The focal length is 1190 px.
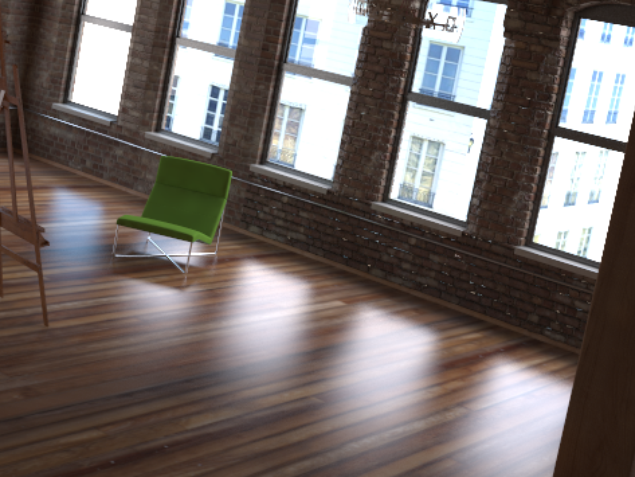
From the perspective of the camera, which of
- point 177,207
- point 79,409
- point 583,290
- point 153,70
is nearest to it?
point 79,409

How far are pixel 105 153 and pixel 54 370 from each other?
6.08 metres

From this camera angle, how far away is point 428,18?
7.81 meters

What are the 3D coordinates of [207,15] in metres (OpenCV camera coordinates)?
(-1.15, -2.32, 12.21)

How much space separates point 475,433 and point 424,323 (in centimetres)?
238

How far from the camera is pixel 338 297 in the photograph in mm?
10128

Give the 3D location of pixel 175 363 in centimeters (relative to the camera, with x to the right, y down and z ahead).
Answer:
(-91, 79, 769)

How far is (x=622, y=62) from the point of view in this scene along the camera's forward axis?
382 inches

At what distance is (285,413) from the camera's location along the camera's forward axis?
722cm

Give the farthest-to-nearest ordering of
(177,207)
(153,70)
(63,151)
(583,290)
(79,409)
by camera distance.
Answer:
(63,151), (153,70), (177,207), (583,290), (79,409)

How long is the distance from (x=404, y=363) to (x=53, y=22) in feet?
22.2

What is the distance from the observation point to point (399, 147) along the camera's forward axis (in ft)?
35.9

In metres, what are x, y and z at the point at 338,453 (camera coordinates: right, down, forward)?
(0.12, 1.19, 6.78)

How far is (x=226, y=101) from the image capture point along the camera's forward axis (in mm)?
12102

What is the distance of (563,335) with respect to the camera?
9.95 metres

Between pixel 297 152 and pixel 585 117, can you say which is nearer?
pixel 585 117

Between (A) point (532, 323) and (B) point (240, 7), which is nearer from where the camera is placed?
(A) point (532, 323)

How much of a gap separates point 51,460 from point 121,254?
4278 mm

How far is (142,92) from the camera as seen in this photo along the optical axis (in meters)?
12.5

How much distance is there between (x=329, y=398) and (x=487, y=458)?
3.51 feet

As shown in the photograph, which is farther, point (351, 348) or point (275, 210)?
point (275, 210)

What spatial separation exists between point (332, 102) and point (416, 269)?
1.84 meters

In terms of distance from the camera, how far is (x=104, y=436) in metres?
6.35
